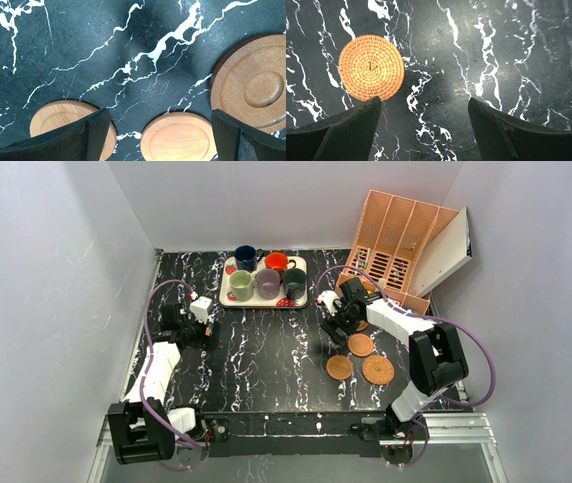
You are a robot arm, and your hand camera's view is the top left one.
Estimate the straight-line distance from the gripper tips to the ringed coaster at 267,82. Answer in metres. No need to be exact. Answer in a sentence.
Right now, the ringed coaster at 267,82 is 0.11 m from the gripper tips.

